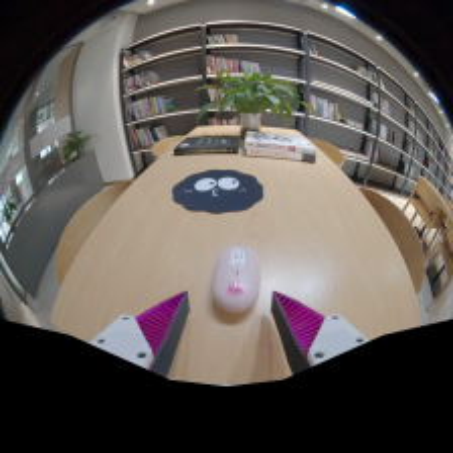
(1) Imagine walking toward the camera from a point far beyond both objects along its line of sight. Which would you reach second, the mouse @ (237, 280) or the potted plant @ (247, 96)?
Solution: the mouse
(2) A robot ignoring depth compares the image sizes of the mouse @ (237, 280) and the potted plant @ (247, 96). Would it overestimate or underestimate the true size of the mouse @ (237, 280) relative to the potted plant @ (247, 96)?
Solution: overestimate
